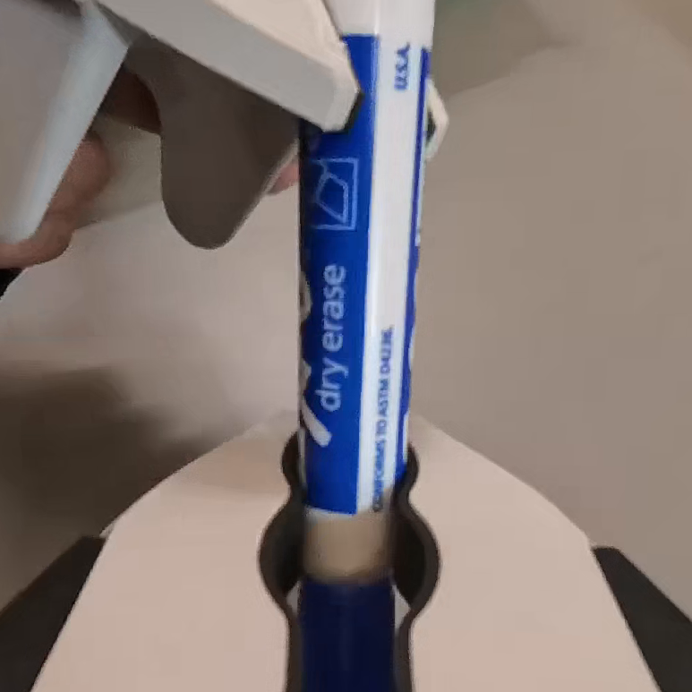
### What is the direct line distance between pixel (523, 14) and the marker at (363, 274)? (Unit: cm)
32.7 centimetres

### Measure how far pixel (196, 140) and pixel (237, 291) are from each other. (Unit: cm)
10.6 centimetres

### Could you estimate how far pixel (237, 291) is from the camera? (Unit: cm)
25.9 centimetres

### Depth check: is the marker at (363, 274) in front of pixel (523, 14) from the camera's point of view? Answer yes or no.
yes

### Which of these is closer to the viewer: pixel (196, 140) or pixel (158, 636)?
pixel (158, 636)

